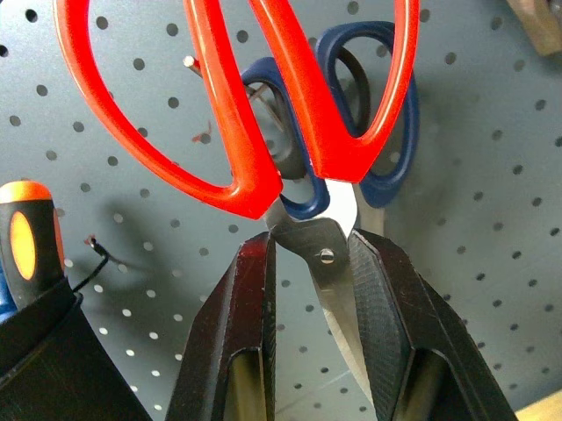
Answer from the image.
> distance camera pixel (466, 64)
No need to be exact.
171 mm.
> how far is pixel (63, 22) from pixel (52, 246) in real life
No need to be exact.
126 mm.
> depth from camera for pixel (399, 104)
No need to be exact.
86 mm.
> How far off is pixel (137, 144) from whoever took this picture? No need to be exact.
83 mm.
> In this image, is pixel (52, 246) over 300 mm away from the camera?
No.
> is pixel (63, 22) closer than 29 mm to the camera
No.
> Along the viewing direction, how far away is pixel (82, 146)? No need to be exact.
194 mm.
> What's the range from the camera to pixel (451, 326)? No need to be exact.
65 mm.
